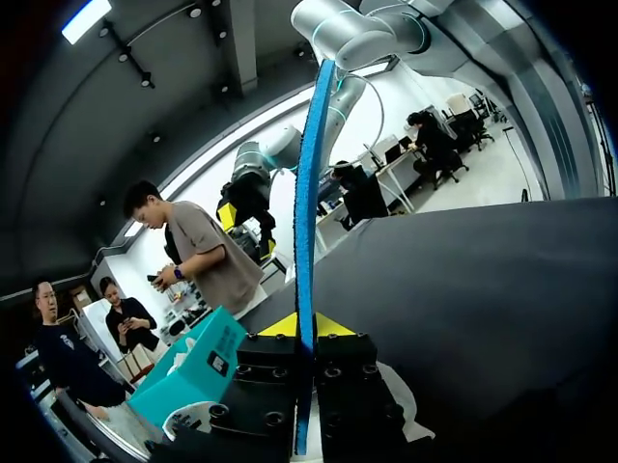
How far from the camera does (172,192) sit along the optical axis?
8.569ft

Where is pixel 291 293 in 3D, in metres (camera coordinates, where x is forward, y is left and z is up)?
(0.740, 0.061, -0.214)

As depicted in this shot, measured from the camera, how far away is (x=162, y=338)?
226.6cm

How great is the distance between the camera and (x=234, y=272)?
924mm

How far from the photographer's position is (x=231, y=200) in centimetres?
32.7

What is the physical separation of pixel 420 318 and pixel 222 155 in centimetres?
336.7

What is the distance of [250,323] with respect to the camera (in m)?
0.720

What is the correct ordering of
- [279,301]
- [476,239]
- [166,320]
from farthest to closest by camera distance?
1. [166,320]
2. [279,301]
3. [476,239]

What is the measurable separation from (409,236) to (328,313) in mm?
275

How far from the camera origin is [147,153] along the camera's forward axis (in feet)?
7.610

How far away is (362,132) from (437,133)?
1.403 m

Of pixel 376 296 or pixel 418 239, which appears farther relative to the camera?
pixel 418 239

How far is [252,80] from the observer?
7.624 ft

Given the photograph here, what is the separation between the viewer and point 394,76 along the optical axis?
334.0 cm

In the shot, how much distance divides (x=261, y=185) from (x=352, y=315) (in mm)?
329

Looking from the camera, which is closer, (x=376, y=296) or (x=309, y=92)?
(x=376, y=296)

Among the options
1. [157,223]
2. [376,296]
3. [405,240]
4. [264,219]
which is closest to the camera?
[376,296]

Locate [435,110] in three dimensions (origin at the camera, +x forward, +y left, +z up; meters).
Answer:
(2.070, -1.815, 1.795)

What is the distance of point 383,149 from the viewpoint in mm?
3313

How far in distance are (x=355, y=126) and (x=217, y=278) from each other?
11.363 ft

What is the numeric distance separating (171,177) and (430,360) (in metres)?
3.274

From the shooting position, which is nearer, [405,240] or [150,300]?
[405,240]

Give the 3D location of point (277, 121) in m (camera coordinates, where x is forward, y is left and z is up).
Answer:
(3.058, 0.509, 1.966)
